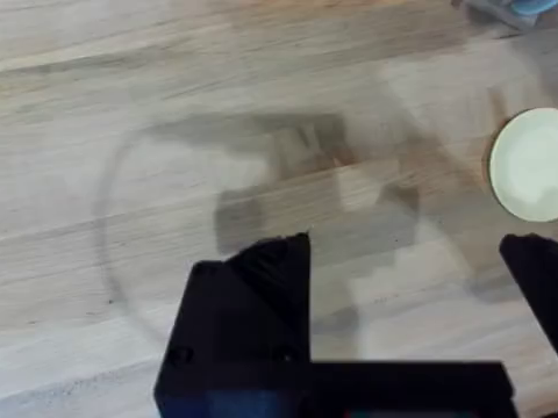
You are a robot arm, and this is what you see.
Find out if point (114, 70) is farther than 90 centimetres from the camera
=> No
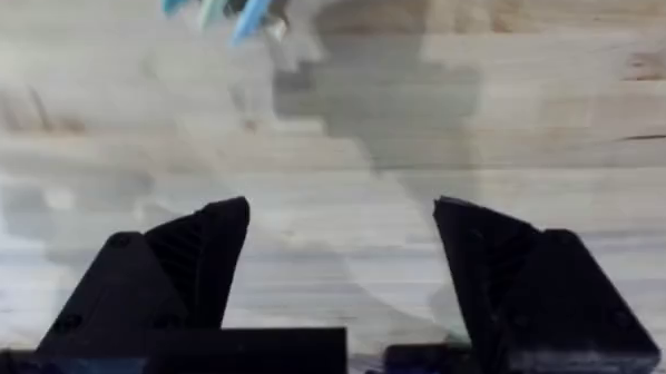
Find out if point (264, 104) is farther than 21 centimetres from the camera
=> Yes
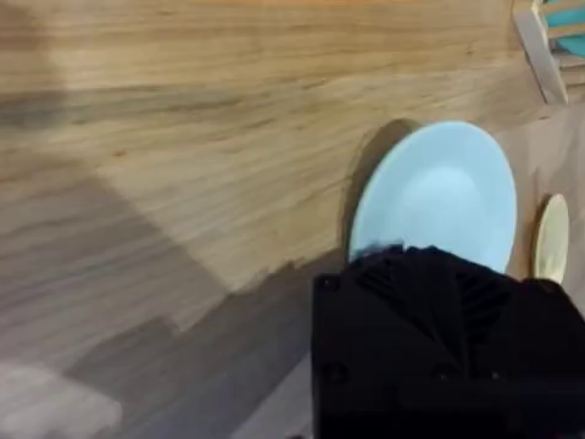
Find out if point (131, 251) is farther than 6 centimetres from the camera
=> Yes
